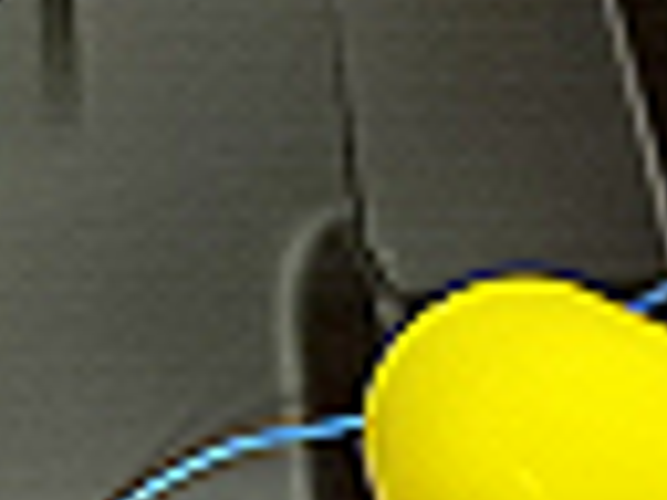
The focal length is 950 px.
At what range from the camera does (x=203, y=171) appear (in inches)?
16.69

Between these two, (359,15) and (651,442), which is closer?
(651,442)

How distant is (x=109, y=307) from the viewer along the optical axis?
1.316ft

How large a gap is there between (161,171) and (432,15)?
0.19m

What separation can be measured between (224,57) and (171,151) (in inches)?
2.09

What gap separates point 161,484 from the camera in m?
0.39

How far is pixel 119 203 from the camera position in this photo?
0.41 meters

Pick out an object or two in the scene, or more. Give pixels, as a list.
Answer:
- thin blue cable (161, 484)

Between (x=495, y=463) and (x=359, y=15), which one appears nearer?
(x=495, y=463)

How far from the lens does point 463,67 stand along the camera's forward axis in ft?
1.70

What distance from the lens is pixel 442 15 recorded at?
1.710 ft

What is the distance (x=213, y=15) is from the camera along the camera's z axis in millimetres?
440

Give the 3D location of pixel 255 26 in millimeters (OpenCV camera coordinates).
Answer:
(-37, -107, 445)

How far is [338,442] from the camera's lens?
41.5 centimetres

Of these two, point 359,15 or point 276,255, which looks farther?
point 359,15

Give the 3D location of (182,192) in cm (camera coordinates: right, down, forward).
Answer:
(-6.8, -2.6, 42.0)

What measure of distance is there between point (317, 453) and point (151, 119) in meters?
0.17

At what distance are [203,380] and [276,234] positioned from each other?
7.3cm
